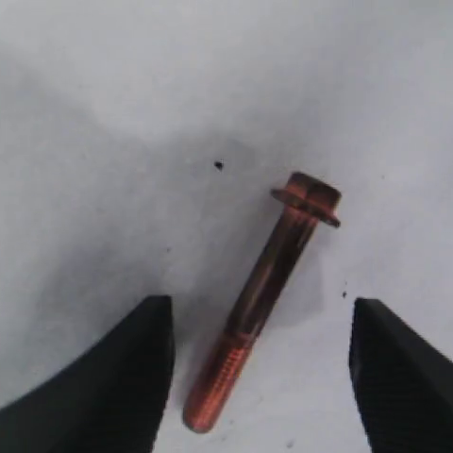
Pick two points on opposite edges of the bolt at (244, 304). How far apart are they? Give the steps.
True size ≈ 6.9 cm
Edges: (184, 401), (321, 181)
Size in pixels = √((321 - 184)² + (401 - 181)²) = 259 px
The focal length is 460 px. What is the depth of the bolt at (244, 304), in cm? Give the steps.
Depth = focal length × true size / size in pixels = 460 × 6.9 / 259 = 12.3 cm
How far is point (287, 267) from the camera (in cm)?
12.5
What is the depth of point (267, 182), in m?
0.124
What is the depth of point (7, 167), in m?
0.099
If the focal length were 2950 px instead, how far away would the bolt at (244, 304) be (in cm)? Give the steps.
Depth = focal length × true size / size in pixels = 2950 × 6.9 / 259 = 78.6 cm
